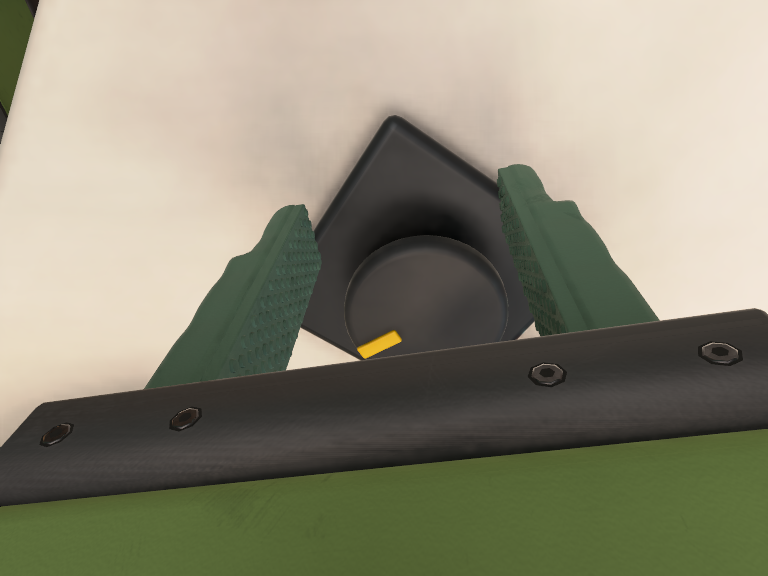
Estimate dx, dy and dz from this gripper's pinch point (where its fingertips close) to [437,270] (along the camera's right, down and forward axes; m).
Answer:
(0.012, 0.018, 0.007)

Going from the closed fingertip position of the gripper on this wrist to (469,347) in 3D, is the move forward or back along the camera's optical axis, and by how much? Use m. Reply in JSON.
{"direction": "back", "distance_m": 0.108}

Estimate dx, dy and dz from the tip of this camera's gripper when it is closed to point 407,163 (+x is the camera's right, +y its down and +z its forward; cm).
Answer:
(0.2, -2.2, 1.4)

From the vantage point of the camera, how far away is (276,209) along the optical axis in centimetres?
22.1

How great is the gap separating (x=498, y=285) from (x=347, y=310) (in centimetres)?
5.8

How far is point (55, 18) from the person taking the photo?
7.42 inches

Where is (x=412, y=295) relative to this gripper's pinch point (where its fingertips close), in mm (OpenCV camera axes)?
(3, 27, 13)

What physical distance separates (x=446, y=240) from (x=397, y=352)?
0.050 meters

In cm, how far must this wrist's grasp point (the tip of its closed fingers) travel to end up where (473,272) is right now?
3.2

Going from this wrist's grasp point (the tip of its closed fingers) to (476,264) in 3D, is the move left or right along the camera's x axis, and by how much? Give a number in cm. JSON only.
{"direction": "right", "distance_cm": 2.6}

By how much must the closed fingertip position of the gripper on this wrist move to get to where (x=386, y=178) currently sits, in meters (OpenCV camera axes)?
(-0.006, -0.018, 0.018)

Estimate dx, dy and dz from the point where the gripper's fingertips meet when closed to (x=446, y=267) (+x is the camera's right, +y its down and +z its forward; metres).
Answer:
(0.015, 0.017, 0.006)

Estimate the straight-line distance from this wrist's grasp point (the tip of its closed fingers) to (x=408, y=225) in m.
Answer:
0.027

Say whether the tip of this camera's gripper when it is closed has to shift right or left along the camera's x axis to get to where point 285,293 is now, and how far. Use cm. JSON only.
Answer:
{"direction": "left", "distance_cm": 3.5}

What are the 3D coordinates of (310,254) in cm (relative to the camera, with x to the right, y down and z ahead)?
(-2.5, -1.1, 18.0)

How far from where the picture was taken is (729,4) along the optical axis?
176mm

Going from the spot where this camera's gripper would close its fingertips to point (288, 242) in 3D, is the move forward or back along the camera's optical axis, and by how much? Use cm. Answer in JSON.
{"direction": "back", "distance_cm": 2.5}

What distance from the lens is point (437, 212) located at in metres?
0.208

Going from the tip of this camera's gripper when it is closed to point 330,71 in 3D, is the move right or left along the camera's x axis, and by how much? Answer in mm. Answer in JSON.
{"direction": "left", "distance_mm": 27}

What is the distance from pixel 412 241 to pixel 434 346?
0.045 metres
